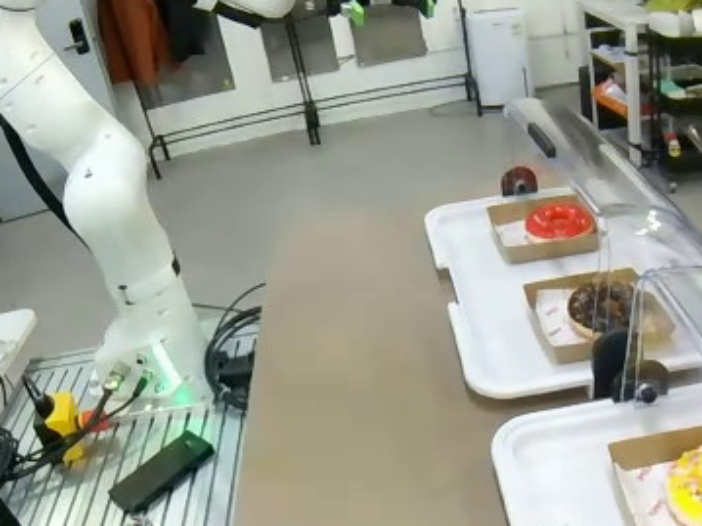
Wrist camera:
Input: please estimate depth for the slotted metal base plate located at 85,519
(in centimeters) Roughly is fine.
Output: 86
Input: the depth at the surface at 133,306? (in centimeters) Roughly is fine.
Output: 100
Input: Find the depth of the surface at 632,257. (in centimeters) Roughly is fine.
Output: 62
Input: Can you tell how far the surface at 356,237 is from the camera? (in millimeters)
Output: 1100
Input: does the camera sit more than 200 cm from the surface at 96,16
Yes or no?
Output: Yes
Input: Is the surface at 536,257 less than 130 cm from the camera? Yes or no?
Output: Yes
